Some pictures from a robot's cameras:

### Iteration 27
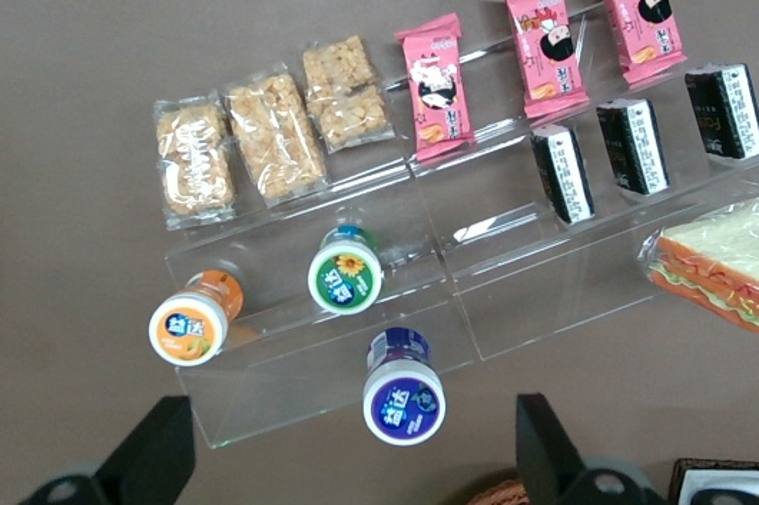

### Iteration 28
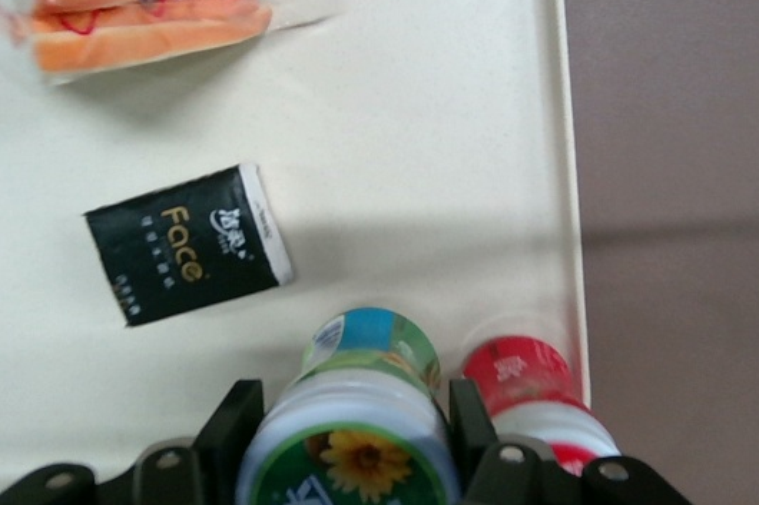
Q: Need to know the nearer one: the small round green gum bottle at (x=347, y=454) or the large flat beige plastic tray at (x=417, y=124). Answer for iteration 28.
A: small round green gum bottle
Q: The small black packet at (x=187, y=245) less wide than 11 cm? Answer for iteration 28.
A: yes
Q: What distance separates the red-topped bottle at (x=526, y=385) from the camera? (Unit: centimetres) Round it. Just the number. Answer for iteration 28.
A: 21
